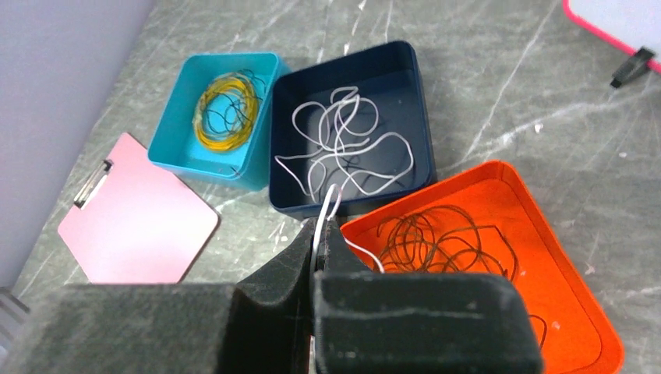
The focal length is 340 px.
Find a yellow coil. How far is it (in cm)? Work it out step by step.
Position in the image: (232, 86)
Opposite edges: (213, 150), (239, 72)
Size in the image = sqrt((239 - 213)**2 + (150 - 72)**2) = 82 px
True size ~ 13.3 cm
Distance = focal length * true size / size in the image = 340 * 13.3 / 82 = 55.1 cm
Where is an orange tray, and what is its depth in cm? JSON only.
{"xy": [487, 191], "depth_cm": 35.2}
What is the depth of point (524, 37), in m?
0.390
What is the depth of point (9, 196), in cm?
59.4
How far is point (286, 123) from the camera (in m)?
0.451
